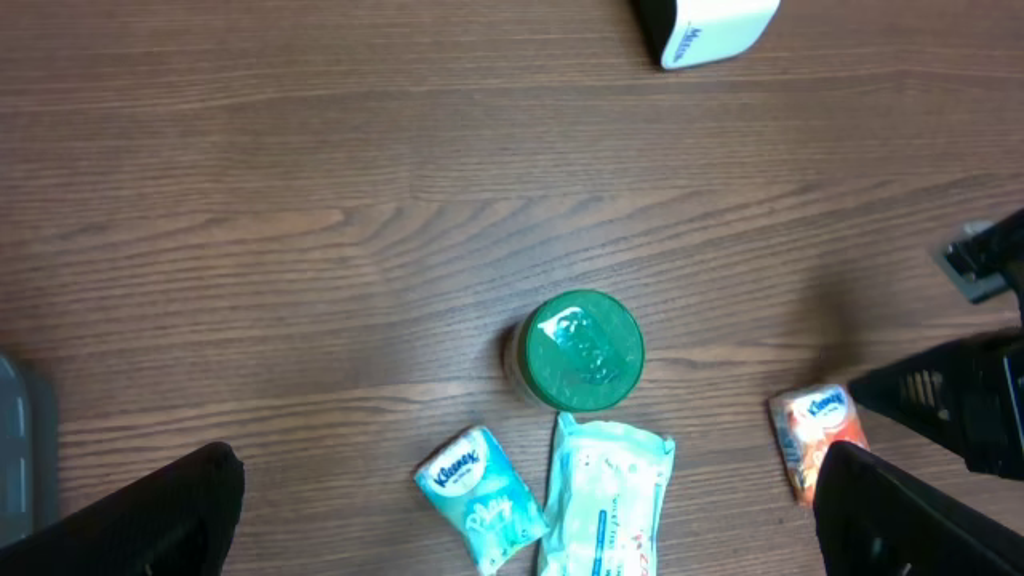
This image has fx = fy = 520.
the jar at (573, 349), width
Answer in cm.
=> 6.9 cm
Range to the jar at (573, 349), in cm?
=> 27.0 cm
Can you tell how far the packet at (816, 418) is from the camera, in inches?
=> 13.7 in
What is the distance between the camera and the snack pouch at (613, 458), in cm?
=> 32.4 cm
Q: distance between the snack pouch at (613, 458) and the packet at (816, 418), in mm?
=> 145 mm
